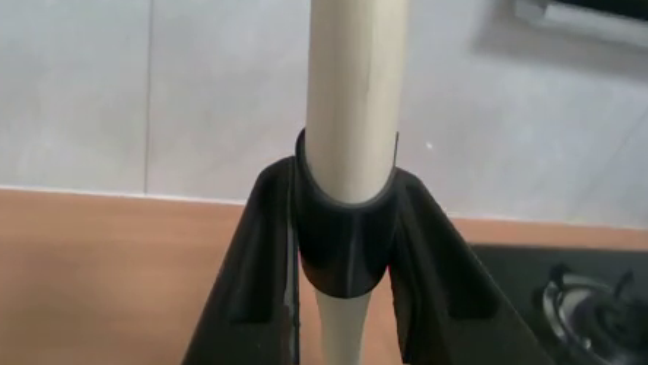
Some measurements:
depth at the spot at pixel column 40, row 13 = 55 centimeters
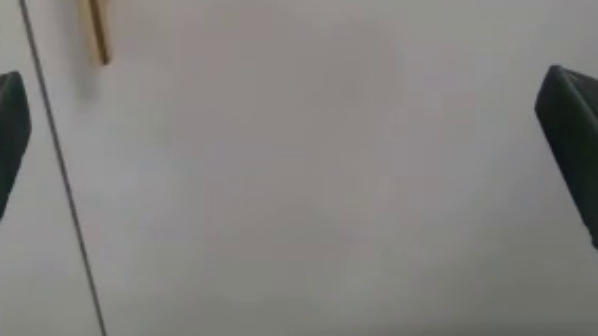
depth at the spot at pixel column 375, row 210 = 39 centimeters
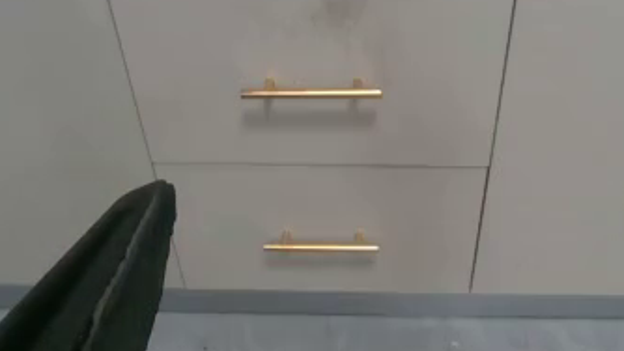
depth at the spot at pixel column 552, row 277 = 94 centimeters
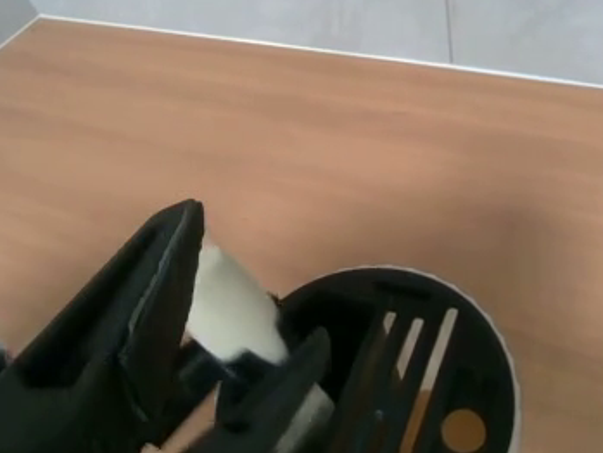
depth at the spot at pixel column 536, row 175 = 59 centimeters
